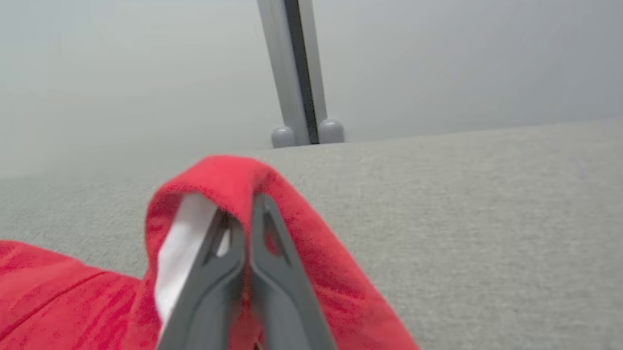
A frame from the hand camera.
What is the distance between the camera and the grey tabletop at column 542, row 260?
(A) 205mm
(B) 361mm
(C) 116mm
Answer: A
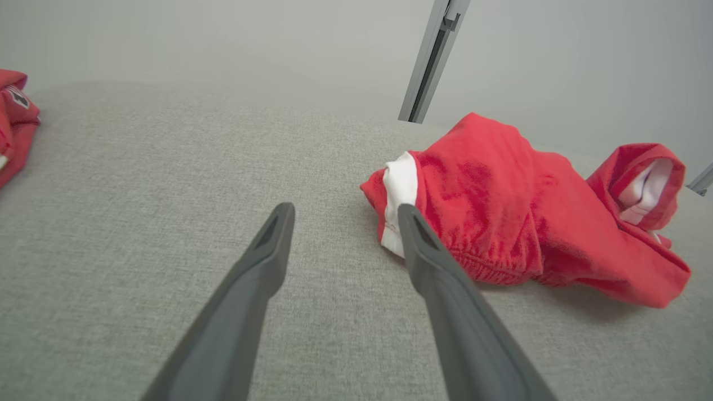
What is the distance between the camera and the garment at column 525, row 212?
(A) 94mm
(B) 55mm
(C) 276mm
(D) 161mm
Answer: D
